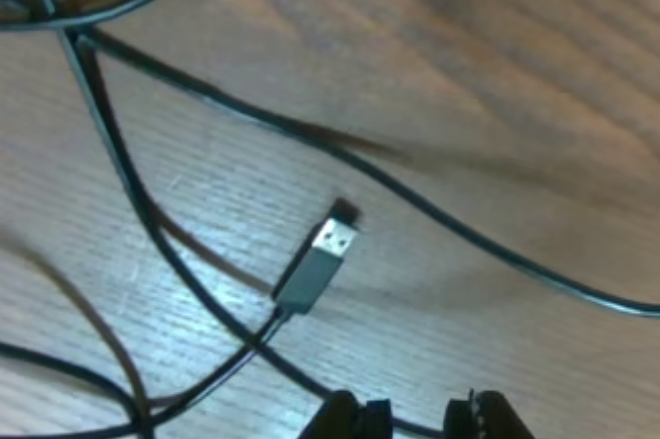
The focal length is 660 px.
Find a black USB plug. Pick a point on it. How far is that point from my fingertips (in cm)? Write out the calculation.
Where the fingertips would meet: pixel (411, 432), depth ≈ 9.5 cm
Black USB plug: pixel (316, 261), depth ≈ 23.7 cm
Forward = object depth - fingertip depth = 23.7 - 9.5 = 14.2 cm
Right of the fingertips ≈ -3.5 cm
Down from the fingertips ≈ -1.1 cm
Straight-line distance = √(forward² + right² + down²) = √(14.2² + (-3.5)² + (-1.1)²) = 14.7 cm
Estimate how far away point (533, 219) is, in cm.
24.9
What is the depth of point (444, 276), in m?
0.251
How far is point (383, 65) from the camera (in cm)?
23.2
